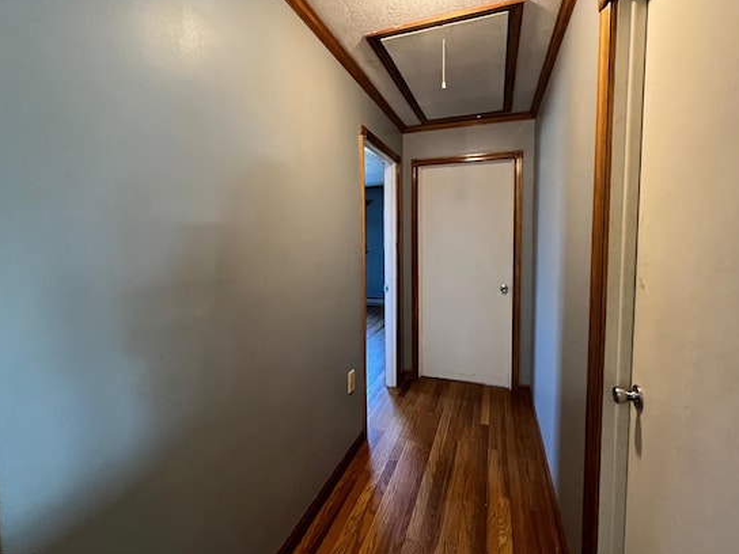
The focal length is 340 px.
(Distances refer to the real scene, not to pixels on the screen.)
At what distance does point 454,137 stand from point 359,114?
1.13 meters

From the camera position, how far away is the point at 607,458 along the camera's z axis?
1.04 meters

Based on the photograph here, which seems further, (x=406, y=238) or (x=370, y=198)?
(x=370, y=198)

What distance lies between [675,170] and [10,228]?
1.33m

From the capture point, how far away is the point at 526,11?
147 cm

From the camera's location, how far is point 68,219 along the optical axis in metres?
0.68

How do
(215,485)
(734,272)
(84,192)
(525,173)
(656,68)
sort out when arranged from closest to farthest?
(734,272)
(84,192)
(656,68)
(215,485)
(525,173)

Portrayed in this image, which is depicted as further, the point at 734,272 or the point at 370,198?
the point at 370,198

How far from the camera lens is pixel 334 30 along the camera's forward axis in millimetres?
1602

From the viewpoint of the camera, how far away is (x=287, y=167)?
4.57 feet

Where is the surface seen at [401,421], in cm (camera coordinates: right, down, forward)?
(23, 104, 252)

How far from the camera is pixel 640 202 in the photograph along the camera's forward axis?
938 mm

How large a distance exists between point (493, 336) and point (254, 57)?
2670 millimetres

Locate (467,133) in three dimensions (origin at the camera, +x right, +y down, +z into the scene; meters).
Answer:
(0.83, -1.22, 2.85)

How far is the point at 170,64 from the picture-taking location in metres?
0.88

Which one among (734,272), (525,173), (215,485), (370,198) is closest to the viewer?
(734,272)

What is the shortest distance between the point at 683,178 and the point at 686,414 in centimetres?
49

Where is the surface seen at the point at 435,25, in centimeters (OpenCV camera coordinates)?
(30, -117, 154)

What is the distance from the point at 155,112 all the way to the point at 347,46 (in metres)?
1.26

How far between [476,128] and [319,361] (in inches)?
90.9

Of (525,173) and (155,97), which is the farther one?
(525,173)

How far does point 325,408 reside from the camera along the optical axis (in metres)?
1.76

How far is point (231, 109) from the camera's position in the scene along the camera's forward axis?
1.09 m
